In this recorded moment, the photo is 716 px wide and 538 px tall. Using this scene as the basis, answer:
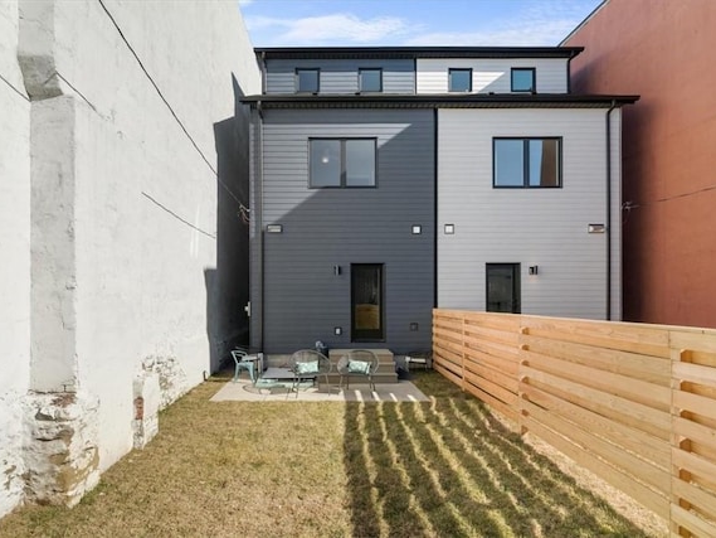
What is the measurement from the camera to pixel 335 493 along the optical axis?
371 centimetres

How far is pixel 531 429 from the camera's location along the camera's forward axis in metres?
5.05

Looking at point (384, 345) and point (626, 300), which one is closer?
point (384, 345)

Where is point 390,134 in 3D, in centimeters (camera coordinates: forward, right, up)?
(982, 74, 306)

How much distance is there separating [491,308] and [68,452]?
8422 mm

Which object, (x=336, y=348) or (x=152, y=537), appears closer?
(x=152, y=537)

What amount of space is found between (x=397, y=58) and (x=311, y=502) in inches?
431

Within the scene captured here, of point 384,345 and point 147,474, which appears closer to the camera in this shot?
point 147,474

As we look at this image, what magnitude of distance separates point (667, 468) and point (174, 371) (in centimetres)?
618

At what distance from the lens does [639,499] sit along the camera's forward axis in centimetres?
337

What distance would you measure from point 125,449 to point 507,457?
3924 millimetres

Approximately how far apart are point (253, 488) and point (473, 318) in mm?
4428

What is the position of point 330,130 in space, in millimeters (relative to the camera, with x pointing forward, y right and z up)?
(9746, -630, 3127)

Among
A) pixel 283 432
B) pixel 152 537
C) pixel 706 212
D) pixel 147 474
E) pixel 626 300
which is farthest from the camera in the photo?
pixel 626 300

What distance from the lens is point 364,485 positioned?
12.6 feet

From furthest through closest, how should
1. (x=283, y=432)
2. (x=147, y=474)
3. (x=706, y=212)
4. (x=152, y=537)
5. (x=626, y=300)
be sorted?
(x=626, y=300) > (x=706, y=212) > (x=283, y=432) > (x=147, y=474) > (x=152, y=537)

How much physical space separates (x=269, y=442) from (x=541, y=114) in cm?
913

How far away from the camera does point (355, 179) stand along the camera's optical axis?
9.84m

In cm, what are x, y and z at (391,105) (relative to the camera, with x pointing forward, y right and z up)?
(978, 76, 370)

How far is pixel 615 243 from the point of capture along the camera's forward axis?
9946 mm

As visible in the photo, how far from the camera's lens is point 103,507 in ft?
11.3

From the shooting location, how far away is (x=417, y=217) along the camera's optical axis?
32.2ft

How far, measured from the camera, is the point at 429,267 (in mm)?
9796
